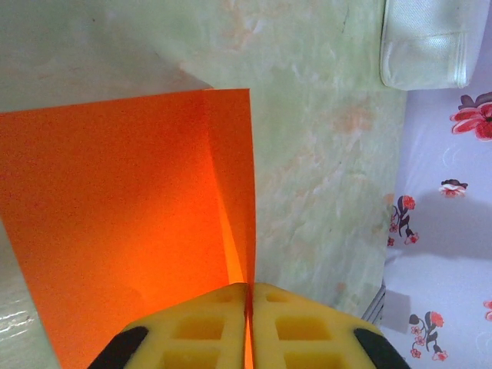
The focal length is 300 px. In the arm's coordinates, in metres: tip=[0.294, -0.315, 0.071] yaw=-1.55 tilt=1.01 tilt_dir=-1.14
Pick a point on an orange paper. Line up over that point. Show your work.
Orange paper: pixel (127, 195)
Spot straight below the gripper: (139, 241)
Offset right in the image ≈ -0.005 m
Offset up in the image ≈ 0.020 m
Image right, in the arm's axes = (cos(yaw), sin(yaw)) = (cos(-1.55), sin(-1.55)) = (0.021, -1.000)
Image up, in the arm's axes = (-sin(yaw), cos(yaw)) = (1.000, 0.021)
Move = offset right × image right + offset up × image up = -0.005 × (0.021, -1.000) + 0.020 × (1.000, 0.021) = (0.020, 0.005) m
New position = tip + move = (0.294, -0.315) + (0.020, 0.005) = (0.314, -0.310) m
Distance to move = √(0.020² + 0.005²) = 0.021 m
Lined up before the move (within 0.02 m)? 0.021 ≥ 0.02, so no
